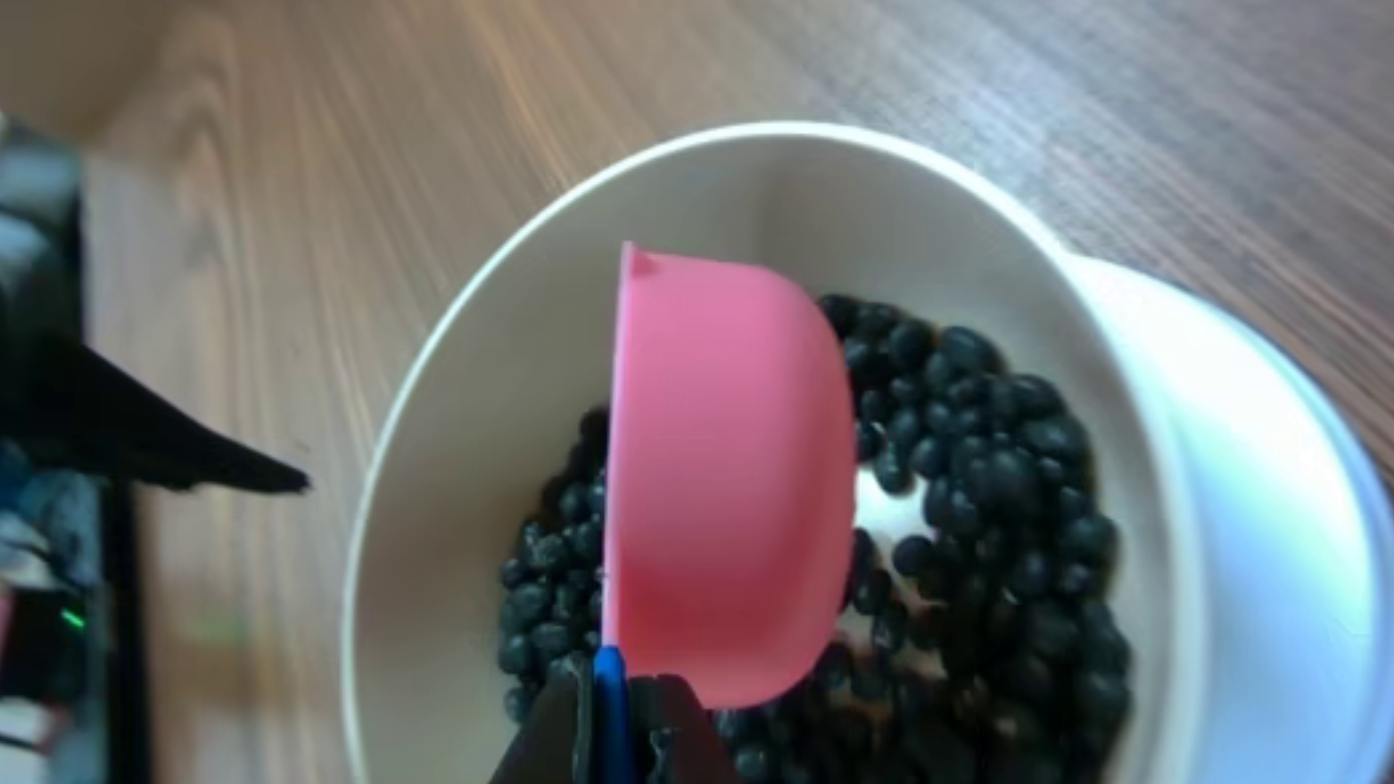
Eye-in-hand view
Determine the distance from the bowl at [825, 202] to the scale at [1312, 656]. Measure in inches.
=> 4.6 inches
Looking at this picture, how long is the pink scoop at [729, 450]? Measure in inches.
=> 2.5 inches
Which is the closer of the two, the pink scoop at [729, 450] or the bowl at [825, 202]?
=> the pink scoop
